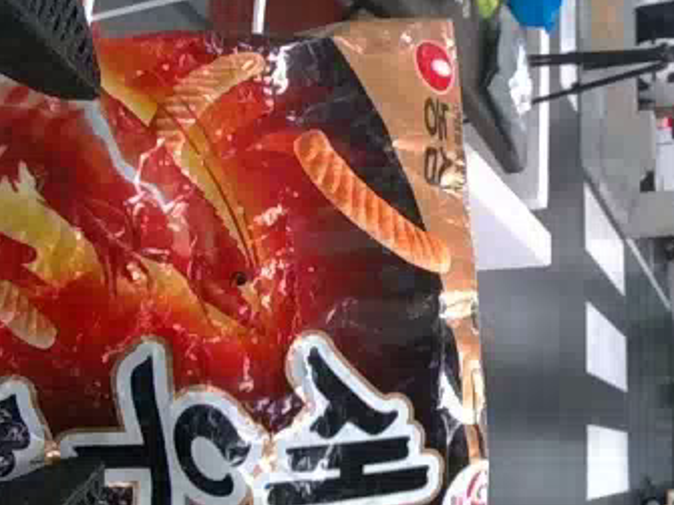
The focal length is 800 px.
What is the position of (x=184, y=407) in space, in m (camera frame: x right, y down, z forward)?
(-0.034, 0.035, 0.181)

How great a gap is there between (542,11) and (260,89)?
148.3 cm

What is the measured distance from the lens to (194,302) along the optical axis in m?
0.186

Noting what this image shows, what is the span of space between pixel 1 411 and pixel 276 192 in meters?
0.078

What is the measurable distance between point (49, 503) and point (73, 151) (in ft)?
0.265

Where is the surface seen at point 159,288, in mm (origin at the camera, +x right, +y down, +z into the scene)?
(-40, 8, 186)

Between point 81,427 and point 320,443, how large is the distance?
0.053 metres

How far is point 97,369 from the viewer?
182 mm

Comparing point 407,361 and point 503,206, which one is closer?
point 407,361

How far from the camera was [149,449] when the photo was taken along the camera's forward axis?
0.588ft

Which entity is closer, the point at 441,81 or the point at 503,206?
the point at 441,81

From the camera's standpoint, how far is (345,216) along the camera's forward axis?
0.193 m

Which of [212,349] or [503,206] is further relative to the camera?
[503,206]

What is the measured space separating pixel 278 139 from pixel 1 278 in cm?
7.0

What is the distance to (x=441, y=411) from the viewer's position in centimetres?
18.6

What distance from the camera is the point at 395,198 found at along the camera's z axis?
0.197 m

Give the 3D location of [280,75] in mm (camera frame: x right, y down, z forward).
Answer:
(-13, -43, 198)

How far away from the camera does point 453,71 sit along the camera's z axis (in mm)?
215

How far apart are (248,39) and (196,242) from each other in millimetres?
53

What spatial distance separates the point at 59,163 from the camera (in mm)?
189

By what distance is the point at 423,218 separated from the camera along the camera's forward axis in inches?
7.82
